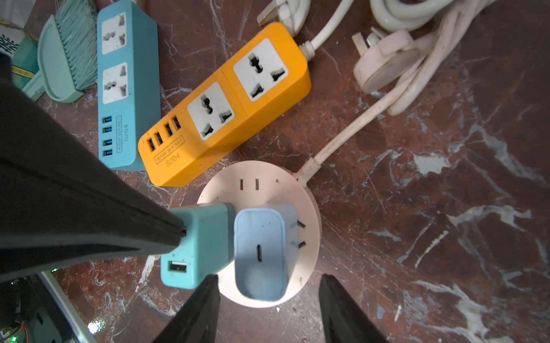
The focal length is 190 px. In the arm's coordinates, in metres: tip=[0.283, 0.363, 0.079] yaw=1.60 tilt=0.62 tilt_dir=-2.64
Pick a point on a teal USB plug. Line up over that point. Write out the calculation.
Teal USB plug: pixel (202, 246)
Going straight down, the gripper lands at: (270, 282)
Offset right in the picture ~ -0.039 m
Offset up in the picture ~ 0.014 m
Picture right, in the arm's axes = (cos(yaw), sin(yaw)) = (cos(1.60), sin(1.60)) = (-0.029, 1.000)
Picture up, in the arm's axes = (-sin(yaw), cos(yaw)) = (-1.000, -0.029)
Move = offset right * picture right + offset up * picture up = -0.039 * (-0.029, 1.000) + 0.014 * (-1.000, -0.029) = (-0.013, -0.039) m
Goal = tip + move = (0.283, 0.363) + (-0.013, -0.039) = (0.270, 0.324) m
Length of the move = sqrt((-0.013)**2 + (-0.039)**2) = 0.041 m
Already lined up (within 0.02 m)? 0.041 >= 0.02, so no
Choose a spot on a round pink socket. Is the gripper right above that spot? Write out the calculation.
Round pink socket: pixel (268, 183)
Going straight down, the gripper lands at: (270, 282)
Offset right in the picture ~ -0.015 m
Offset up in the picture ~ 0.047 m
Picture right, in the arm's axes = (cos(yaw), sin(yaw)) = (cos(1.60), sin(1.60)) = (-0.029, 1.000)
Picture up, in the arm's axes = (-sin(yaw), cos(yaw)) = (-1.000, -0.029)
Move = offset right * picture right + offset up * picture up = -0.015 * (-0.029, 1.000) + 0.047 * (-1.000, -0.029) = (-0.047, -0.016) m
Goal = tip + move = (0.283, 0.363) + (-0.047, -0.016) = (0.236, 0.347) m
Length of the move = sqrt((-0.047)**2 + (-0.016)**2) = 0.050 m
Lined up (within 0.02 m)? 0.050 >= 0.02, so no
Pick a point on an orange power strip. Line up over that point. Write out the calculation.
Orange power strip: pixel (226, 103)
Going straight down, the gripper lands at: (270, 282)
Offset right in the picture ~ -0.049 m
Offset up in the picture ~ 0.106 m
Picture right, in the arm's axes = (cos(yaw), sin(yaw)) = (cos(1.60), sin(1.60)) = (-0.029, 1.000)
Picture up, in the arm's axes = (-sin(yaw), cos(yaw)) = (-1.000, -0.029)
Move = offset right * picture right + offset up * picture up = -0.049 * (-0.029, 1.000) + 0.106 * (-1.000, -0.029) = (-0.105, -0.052) m
Goal = tip + move = (0.283, 0.363) + (-0.105, -0.052) = (0.178, 0.311) m
Length of the move = sqrt((-0.105)**2 + (-0.052)**2) = 0.117 m
Already lined up (within 0.02 m)? 0.117 >= 0.02, so no
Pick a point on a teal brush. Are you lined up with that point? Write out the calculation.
Teal brush: pixel (68, 53)
Going straight down, the gripper lands at: (270, 282)
Offset right in the picture ~ -0.290 m
Offset up in the picture ~ 0.204 m
Picture right, in the arm's axes = (cos(yaw), sin(yaw)) = (cos(1.60), sin(1.60)) = (-0.029, 1.000)
Picture up, in the arm's axes = (-sin(yaw), cos(yaw)) = (-1.000, -0.029)
Move = offset right * picture right + offset up * picture up = -0.290 * (-0.029, 1.000) + 0.204 * (-1.000, -0.029) = (-0.196, -0.296) m
Goal = tip + move = (0.283, 0.363) + (-0.196, -0.296) = (0.087, 0.067) m
Length of the move = sqrt((-0.196)**2 + (-0.296)**2) = 0.355 m
Lined up (within 0.02 m)? 0.355 >= 0.02, so no
